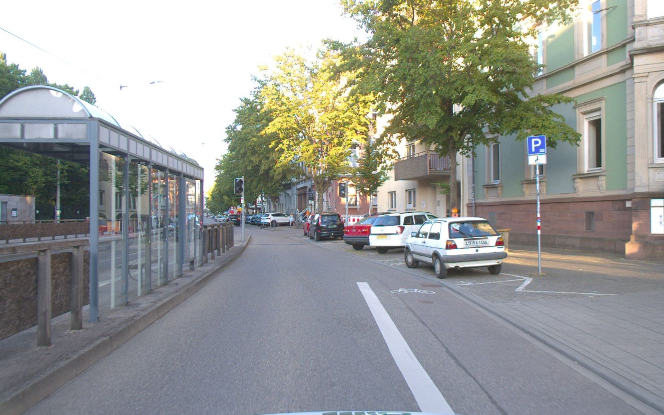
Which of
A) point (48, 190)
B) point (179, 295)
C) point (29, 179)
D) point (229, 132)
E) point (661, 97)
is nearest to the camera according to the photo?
point (179, 295)

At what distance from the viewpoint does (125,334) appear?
6.79 m

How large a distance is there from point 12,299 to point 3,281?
28 centimetres

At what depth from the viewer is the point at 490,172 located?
26433 mm

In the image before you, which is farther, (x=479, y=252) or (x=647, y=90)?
(x=647, y=90)

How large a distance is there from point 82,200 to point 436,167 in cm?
5350

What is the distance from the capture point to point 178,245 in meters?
12.6

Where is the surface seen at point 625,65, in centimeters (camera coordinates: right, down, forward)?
(906, -414, 1754)

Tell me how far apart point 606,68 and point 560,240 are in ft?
19.6

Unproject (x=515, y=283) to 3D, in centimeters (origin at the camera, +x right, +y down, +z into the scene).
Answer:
(392, 166, 1232)

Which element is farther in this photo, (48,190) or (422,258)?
(48,190)

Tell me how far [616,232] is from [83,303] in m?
16.6

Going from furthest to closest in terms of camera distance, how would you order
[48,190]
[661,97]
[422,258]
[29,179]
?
[48,190] → [29,179] → [661,97] → [422,258]

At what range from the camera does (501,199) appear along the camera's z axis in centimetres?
2515

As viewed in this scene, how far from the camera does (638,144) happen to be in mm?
16044

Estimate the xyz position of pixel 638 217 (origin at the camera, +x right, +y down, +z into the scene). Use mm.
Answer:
(8607, 359, 15961)

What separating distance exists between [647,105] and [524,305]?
9.72m

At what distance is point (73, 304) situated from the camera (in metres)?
6.64

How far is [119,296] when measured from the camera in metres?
9.65

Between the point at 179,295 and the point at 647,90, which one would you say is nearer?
the point at 179,295

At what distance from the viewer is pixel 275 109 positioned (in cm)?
3980

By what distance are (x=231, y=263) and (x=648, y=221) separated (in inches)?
485

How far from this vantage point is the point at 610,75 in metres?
18.4
